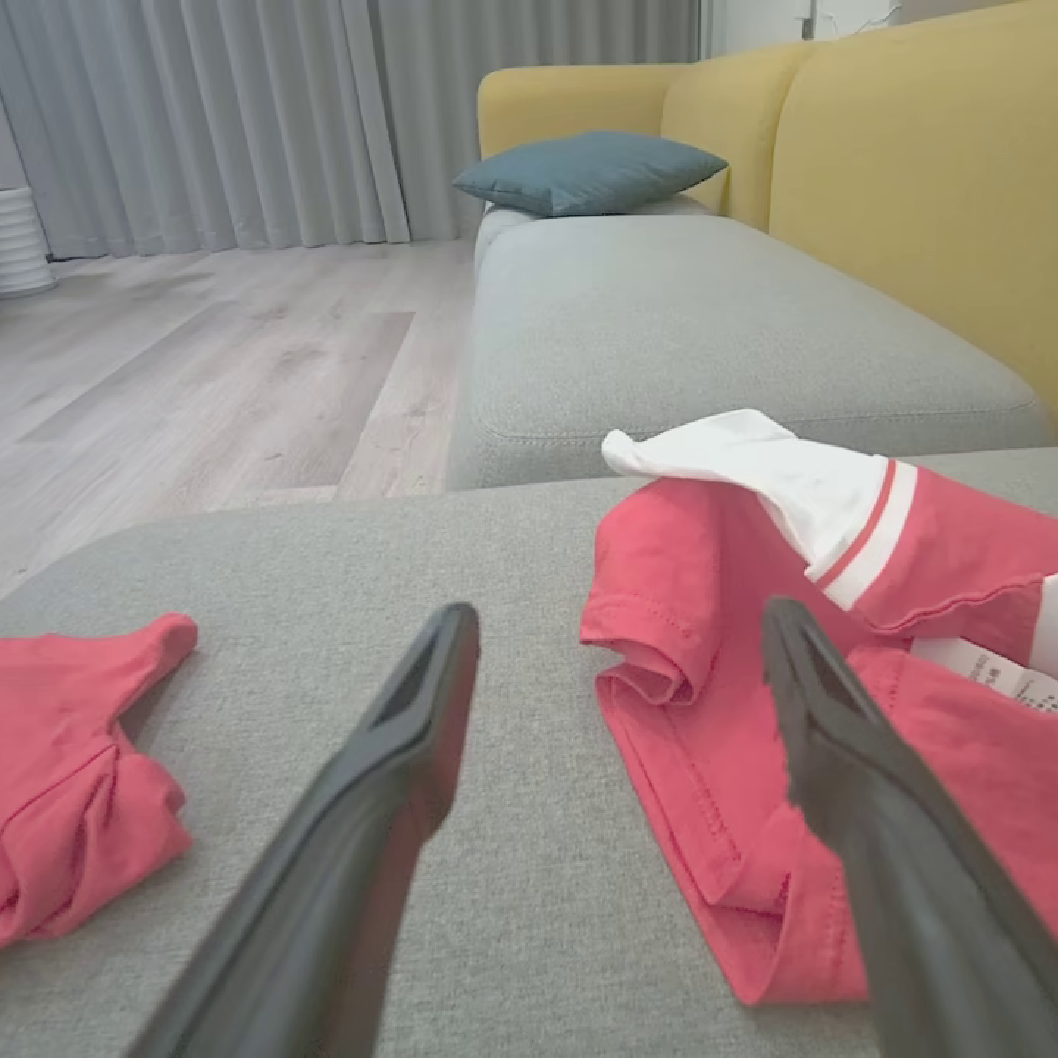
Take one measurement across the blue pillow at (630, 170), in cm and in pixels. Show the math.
Actual span ≈ 66.1 cm
Edge pixels: (454, 183), (727, 163)
Span in pixels = sqrt((727 - 454)^2 + (183 - 163)^2) = 274 px
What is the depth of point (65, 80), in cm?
294.9
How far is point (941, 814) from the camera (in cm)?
6.8
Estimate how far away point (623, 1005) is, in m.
0.18
